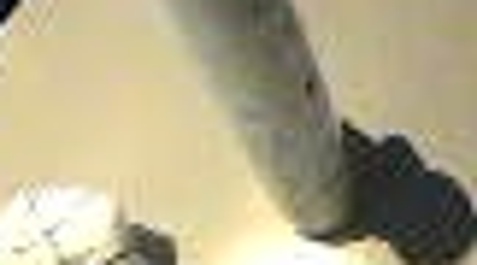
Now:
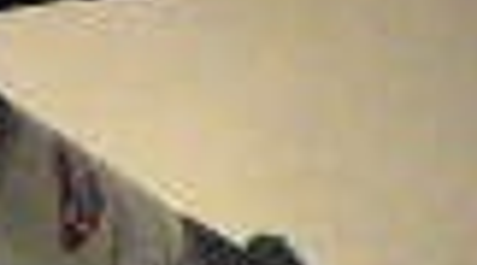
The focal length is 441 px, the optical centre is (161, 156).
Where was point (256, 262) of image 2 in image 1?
[386, 152]
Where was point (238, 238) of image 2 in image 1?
[375, 134]
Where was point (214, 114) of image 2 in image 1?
[365, 45]
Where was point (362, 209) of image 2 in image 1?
[469, 131]
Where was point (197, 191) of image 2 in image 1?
[346, 98]
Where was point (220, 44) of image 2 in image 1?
out of view
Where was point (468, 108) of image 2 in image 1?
out of view
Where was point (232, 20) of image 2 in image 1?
out of view
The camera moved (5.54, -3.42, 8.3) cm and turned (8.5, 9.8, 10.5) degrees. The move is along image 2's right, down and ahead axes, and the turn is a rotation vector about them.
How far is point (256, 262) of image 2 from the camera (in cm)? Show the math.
Match in image 1: (386, 152)
Lens distortion: too large to triangulate
Estimated depth ≈ 21.4 cm
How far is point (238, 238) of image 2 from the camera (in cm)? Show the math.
Match in image 1: (375, 134)
Lens distortion: too large to triangulate
Estimated depth ≈ 22.5 cm
